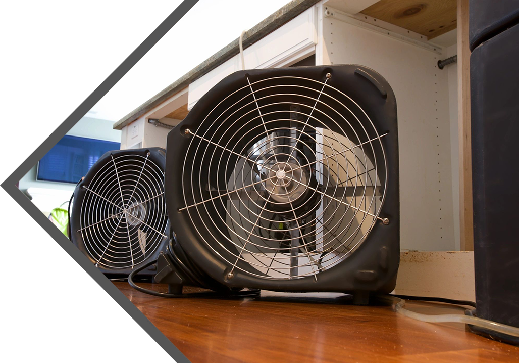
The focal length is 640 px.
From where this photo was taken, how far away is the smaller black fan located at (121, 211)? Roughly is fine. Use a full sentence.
The z-distance from the camera to the smaller black fan located at (121, 211) is 240 cm.
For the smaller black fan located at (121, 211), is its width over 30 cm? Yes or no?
Yes.
